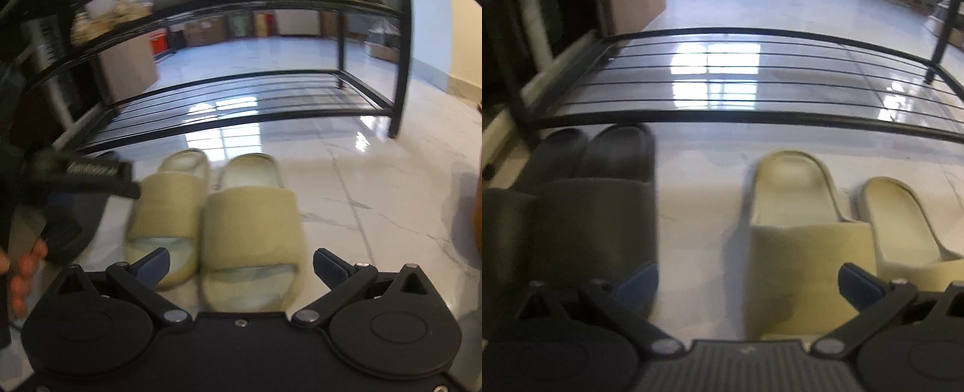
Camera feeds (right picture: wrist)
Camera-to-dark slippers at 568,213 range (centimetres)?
20.1 cm
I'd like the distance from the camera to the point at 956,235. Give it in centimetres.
24.0 cm
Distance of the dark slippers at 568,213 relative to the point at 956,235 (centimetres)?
40.3 cm
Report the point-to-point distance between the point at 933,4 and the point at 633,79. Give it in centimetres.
282.9 cm
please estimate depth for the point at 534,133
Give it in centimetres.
31.5 cm
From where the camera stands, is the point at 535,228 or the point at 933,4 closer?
the point at 535,228
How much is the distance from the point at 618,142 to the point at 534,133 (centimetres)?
13.7 cm
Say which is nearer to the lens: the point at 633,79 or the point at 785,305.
the point at 785,305
